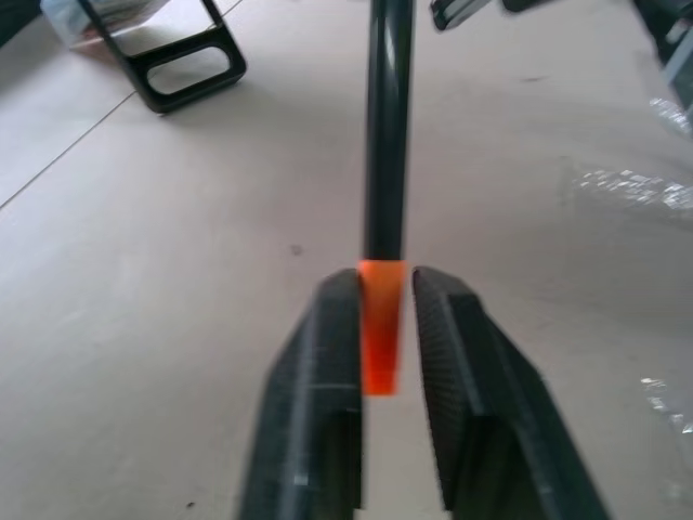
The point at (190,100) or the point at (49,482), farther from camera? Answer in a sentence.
The point at (190,100) is the more distant one.
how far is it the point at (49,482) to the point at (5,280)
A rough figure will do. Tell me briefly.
approx 9 centimeters
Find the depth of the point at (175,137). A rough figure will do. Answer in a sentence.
I'd say 26 centimeters.
